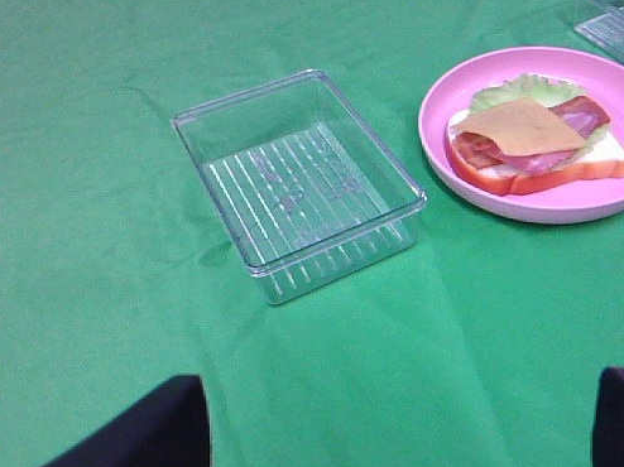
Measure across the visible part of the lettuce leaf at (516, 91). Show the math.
True size ≈ 9.2 cm
Edge pixels: (474, 95), (578, 86)
Size in pixels = √((578 − 474)² + (95 − 86)²) = 104 px
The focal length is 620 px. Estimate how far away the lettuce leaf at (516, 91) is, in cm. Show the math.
Depth = focal length × true size ÷ size in pixels = 620 × 9.2 ÷ 104 = 54.8 cm
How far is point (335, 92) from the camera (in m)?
0.518
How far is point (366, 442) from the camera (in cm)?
37.1
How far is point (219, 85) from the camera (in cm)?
61.6
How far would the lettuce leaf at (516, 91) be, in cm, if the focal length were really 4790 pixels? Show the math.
Depth = focal length × true size ÷ size in pixels = 4790 × 9.2 ÷ 104 = 423.7 cm
